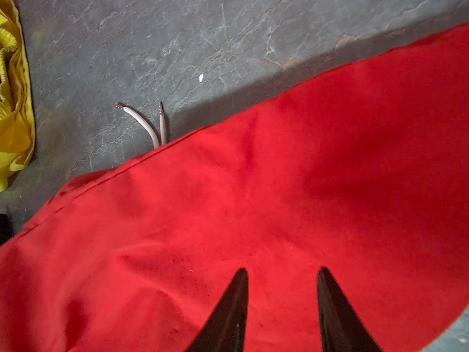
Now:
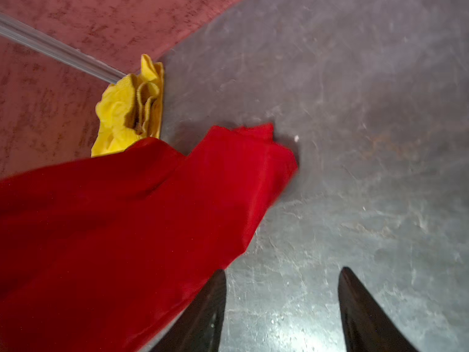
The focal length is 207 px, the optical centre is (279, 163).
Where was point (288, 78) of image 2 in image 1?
[182, 0]
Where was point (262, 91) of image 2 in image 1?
[154, 22]
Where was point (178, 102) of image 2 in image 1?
[48, 53]
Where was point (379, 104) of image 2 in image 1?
[286, 20]
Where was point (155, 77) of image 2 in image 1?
[5, 20]
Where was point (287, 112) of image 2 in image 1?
[186, 45]
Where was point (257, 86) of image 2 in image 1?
[145, 16]
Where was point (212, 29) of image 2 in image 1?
out of view
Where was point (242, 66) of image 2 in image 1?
out of view
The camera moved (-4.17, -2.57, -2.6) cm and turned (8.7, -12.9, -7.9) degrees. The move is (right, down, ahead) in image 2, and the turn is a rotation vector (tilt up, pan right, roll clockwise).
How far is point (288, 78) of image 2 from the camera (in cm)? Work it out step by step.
In image 1: (182, 0)
Lens distortion: small, but non-square pixels can throw off triangulation
Depth ≈ 28.7 cm
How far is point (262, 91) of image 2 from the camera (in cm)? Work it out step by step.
In image 1: (154, 22)
Lens distortion: small, but non-square pixels can throw off triangulation
Depth ≈ 31.1 cm
